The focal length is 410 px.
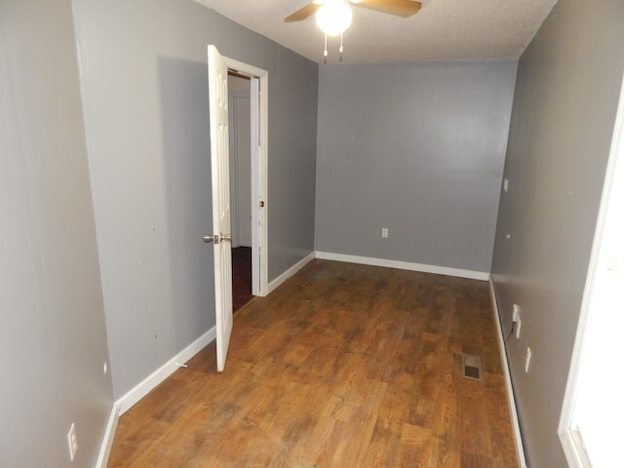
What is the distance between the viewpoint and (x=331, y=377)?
2674 mm

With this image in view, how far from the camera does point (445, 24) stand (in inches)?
116

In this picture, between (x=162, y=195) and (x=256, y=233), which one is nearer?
(x=162, y=195)

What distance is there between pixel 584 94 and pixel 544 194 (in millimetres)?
661

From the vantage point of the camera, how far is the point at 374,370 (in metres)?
2.77

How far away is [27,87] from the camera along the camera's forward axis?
4.34 feet

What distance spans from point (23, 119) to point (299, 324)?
8.38 ft

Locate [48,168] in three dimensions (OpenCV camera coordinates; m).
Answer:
(-0.94, -0.24, 1.46)

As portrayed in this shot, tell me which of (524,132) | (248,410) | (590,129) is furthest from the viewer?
(524,132)

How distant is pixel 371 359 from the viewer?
2.92 metres

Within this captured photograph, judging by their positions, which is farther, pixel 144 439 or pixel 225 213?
pixel 225 213

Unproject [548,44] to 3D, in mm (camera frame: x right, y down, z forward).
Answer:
(1465, -1175, 2523)

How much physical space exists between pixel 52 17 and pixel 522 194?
2893 millimetres

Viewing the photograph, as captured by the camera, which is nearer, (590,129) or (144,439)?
(590,129)

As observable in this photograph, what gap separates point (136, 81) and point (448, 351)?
272 centimetres

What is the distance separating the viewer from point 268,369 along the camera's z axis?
2754 millimetres

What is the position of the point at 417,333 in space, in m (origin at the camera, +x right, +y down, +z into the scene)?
(0.86, 0.82, 3.32)

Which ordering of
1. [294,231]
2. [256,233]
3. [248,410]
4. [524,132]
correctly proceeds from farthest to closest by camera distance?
[294,231]
[256,233]
[524,132]
[248,410]

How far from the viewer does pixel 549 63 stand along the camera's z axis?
2.42 meters

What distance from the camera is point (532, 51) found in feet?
10.4

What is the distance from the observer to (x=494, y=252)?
4.39m

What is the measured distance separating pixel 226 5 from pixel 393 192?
9.36 feet

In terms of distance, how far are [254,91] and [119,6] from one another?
1641 mm
